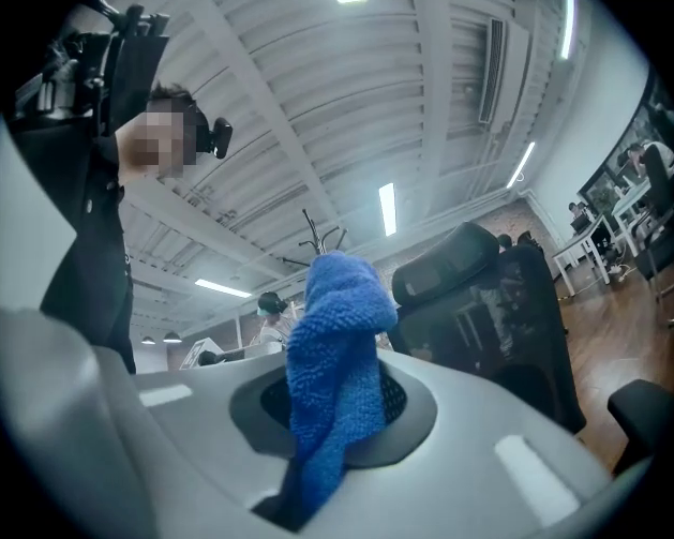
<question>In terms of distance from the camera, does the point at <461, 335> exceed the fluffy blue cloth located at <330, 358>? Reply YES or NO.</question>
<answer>YES.</answer>
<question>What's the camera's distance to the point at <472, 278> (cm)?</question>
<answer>It's about 39.8 centimetres away.</answer>
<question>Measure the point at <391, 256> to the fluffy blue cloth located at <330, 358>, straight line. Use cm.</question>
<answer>It's about 378.2 centimetres.</answer>
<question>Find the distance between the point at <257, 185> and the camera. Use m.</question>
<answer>That's 1.842 metres.</answer>
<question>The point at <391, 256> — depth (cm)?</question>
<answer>The depth is 361.8 centimetres.</answer>
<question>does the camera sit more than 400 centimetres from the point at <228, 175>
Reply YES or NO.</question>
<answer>NO.</answer>
